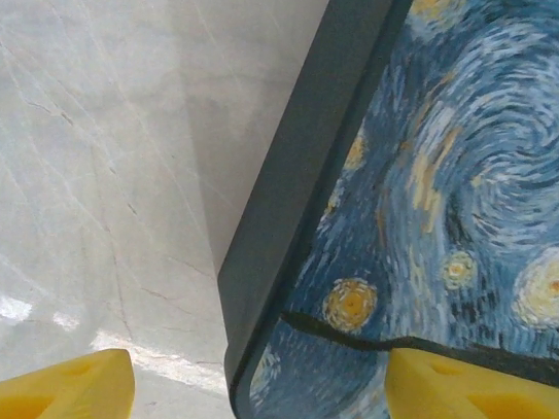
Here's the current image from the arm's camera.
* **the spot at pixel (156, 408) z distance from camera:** 17.0 cm.
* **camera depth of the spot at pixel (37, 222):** 14.5 cm.
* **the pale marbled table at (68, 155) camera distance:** 14.3 cm.
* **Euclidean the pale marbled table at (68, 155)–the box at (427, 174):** 12.2 cm.
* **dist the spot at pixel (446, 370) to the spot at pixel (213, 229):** 10.2 cm.
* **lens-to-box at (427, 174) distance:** 8.9 cm.
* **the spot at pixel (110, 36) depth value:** 13.9 cm.
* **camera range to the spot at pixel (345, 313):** 9.0 cm.
